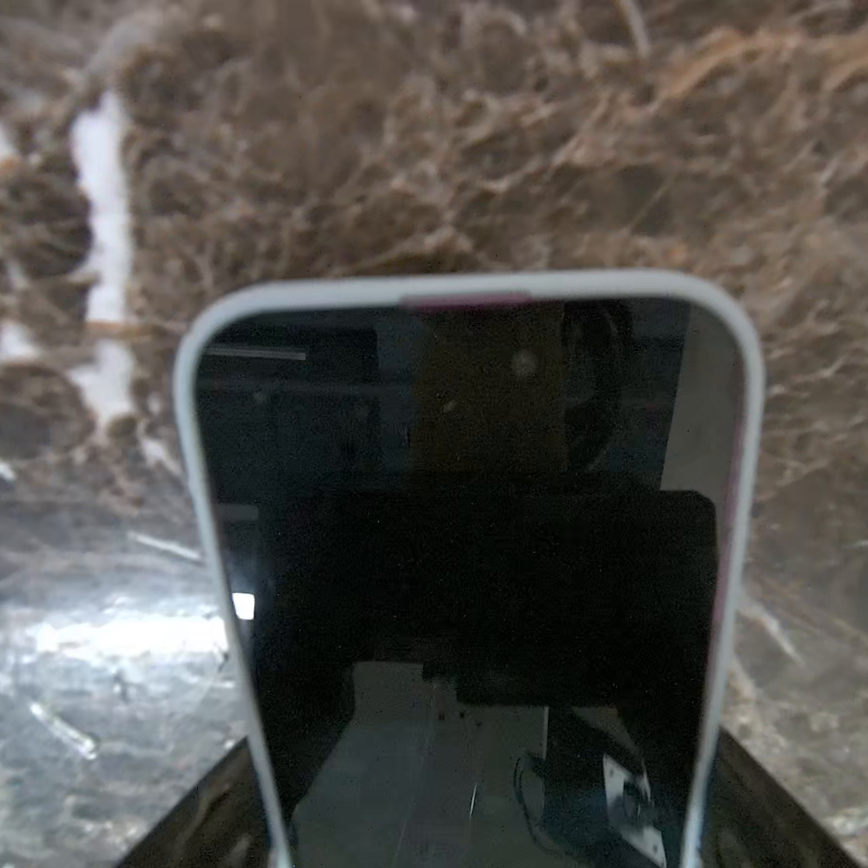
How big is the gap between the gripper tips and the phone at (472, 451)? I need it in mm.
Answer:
54
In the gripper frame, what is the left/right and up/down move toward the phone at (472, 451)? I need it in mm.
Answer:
left 1 / up 52
